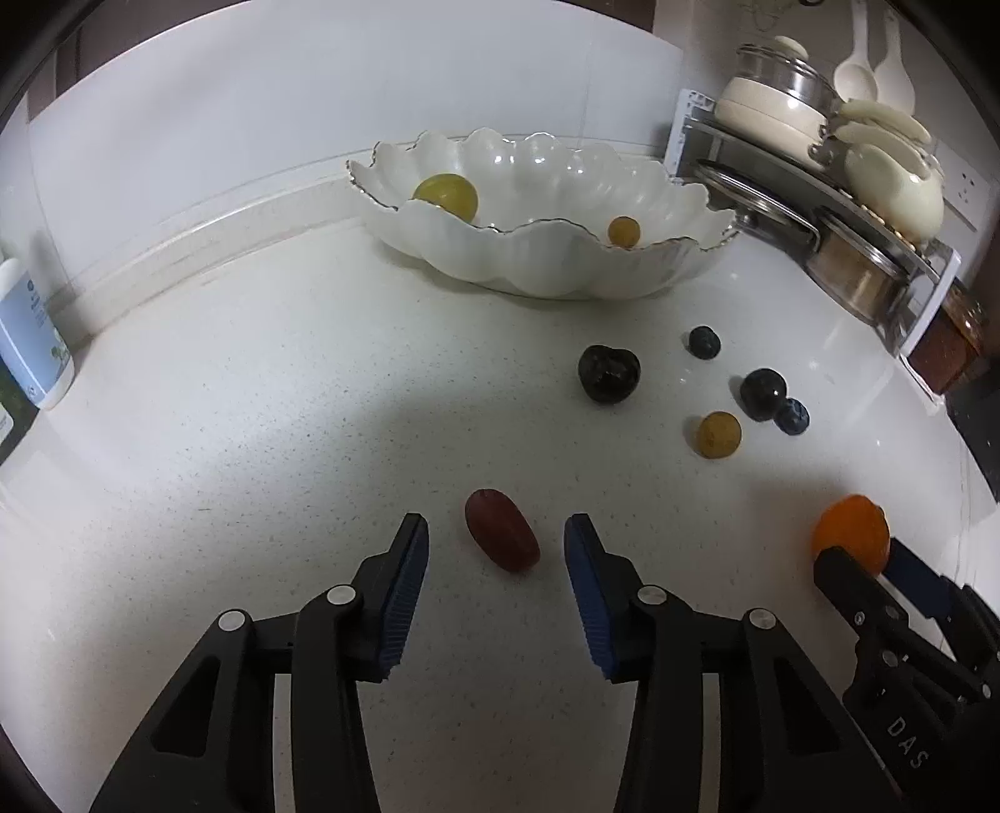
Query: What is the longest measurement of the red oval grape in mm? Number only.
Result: 33
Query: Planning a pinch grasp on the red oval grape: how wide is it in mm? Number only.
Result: 19
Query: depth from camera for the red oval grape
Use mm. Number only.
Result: 125
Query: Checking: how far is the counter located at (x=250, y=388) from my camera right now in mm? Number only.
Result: 173
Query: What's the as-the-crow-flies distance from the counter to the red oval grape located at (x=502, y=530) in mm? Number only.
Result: 150
